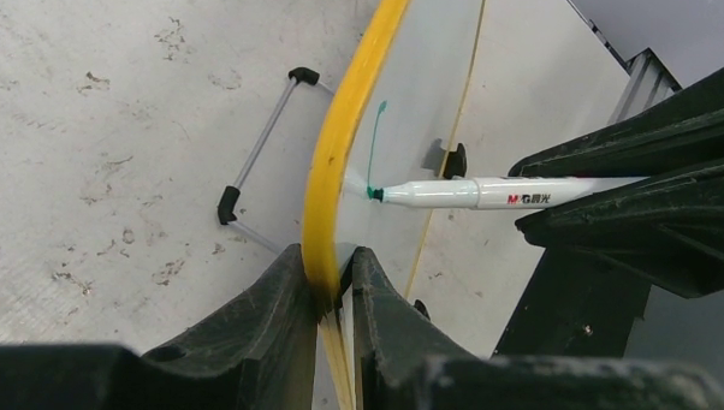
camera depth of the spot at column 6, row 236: 27.9 centimeters
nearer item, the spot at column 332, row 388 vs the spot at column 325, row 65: the spot at column 332, row 388
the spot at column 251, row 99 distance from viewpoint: 39.2 centimeters
